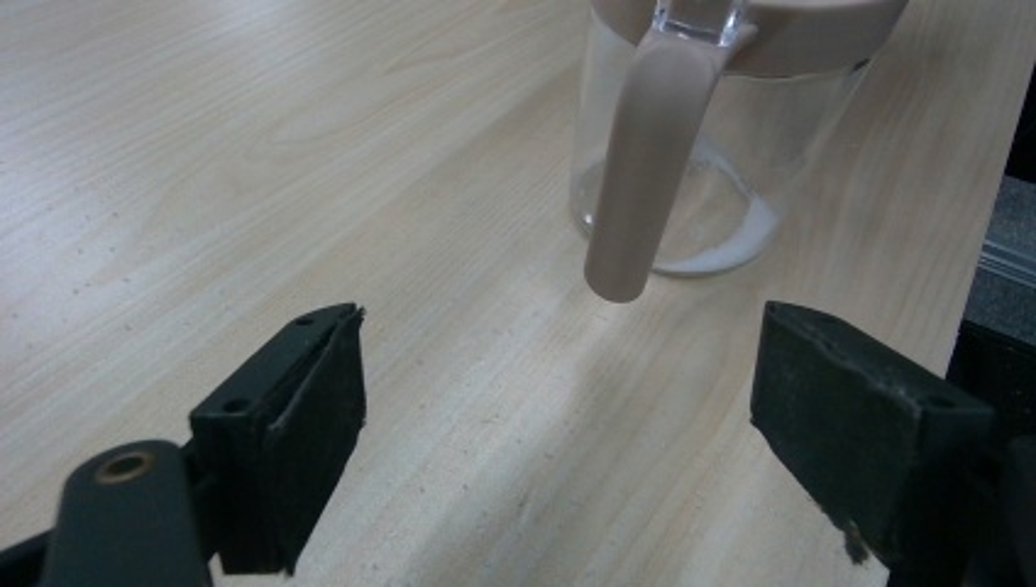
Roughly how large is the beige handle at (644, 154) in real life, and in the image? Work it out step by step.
Physical span ≈ 6.6 cm
Endpoints: (595, 289), (687, 39)
Span in pixels = sqrt((687 - 595)^2 + (289 - 39)^2) = 266 px
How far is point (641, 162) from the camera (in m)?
0.119
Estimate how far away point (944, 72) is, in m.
0.278
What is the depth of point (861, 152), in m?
0.235
